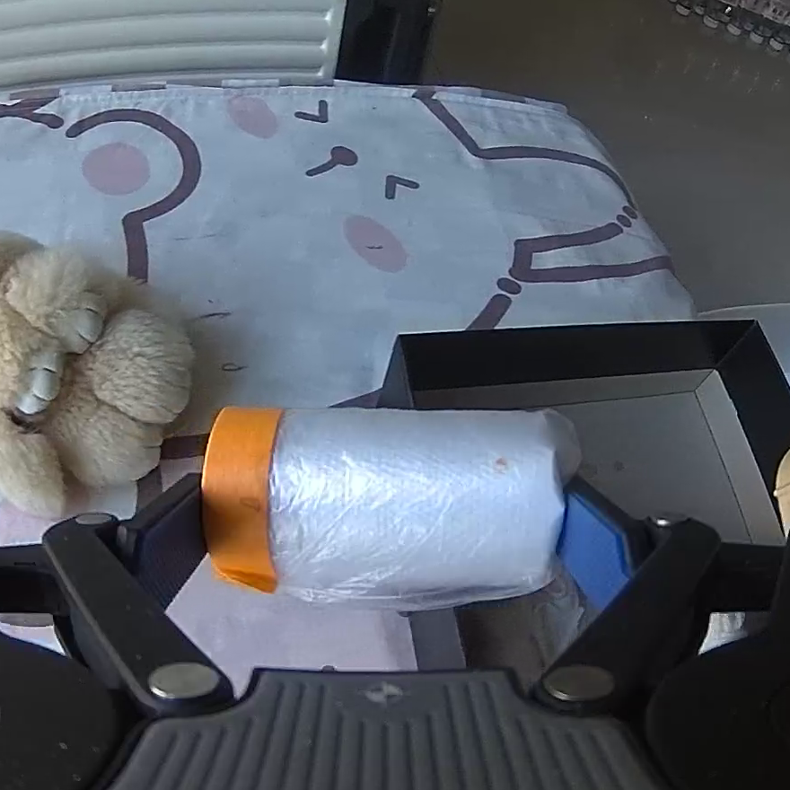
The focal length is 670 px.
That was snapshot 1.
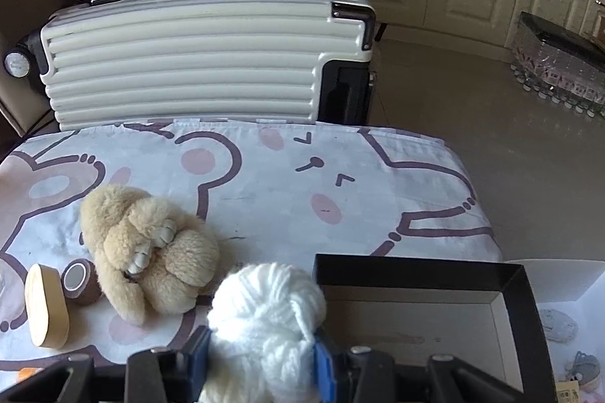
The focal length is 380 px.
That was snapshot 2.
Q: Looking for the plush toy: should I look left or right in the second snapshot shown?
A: left
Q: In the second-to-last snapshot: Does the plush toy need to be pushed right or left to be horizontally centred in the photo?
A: right
